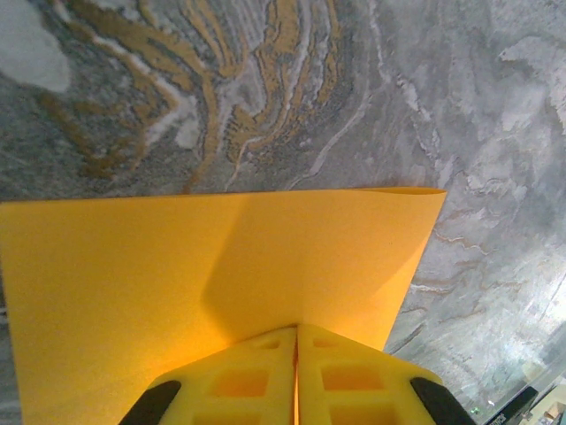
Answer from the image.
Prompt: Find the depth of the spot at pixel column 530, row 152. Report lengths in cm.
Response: 12.6 cm from the camera.

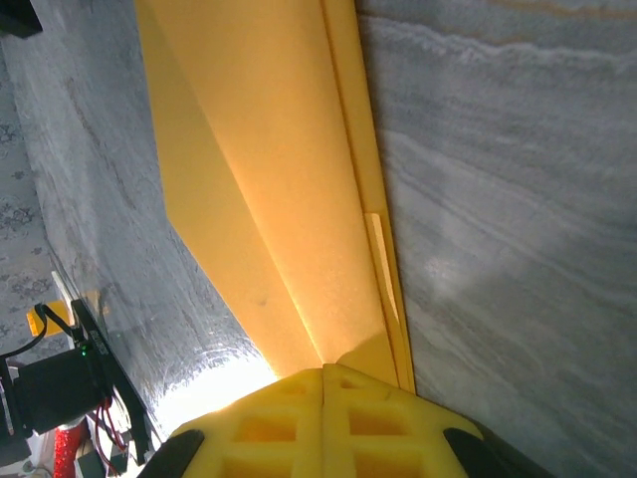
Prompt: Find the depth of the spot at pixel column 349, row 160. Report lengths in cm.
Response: 7.0 cm from the camera.

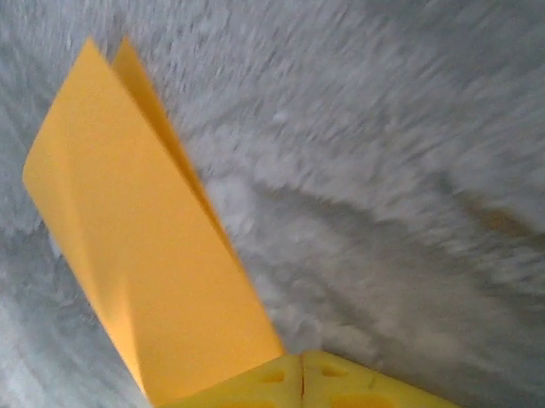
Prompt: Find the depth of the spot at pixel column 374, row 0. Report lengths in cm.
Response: 6.1 cm from the camera.

